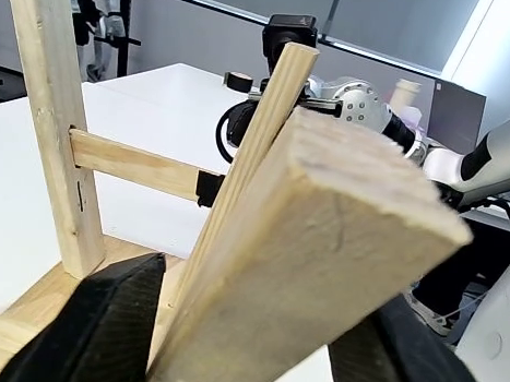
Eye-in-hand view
Q1. In the real world, how long is the crossbar? In cm, please. Number only.
A1. 9.8

Q2. Distance of the crossbar from the lens? In cm, please. Number only.
A2. 25.7

Q3. Is the breadth of the crossbar smaller than 1 cm? (Y/N)
A3. N

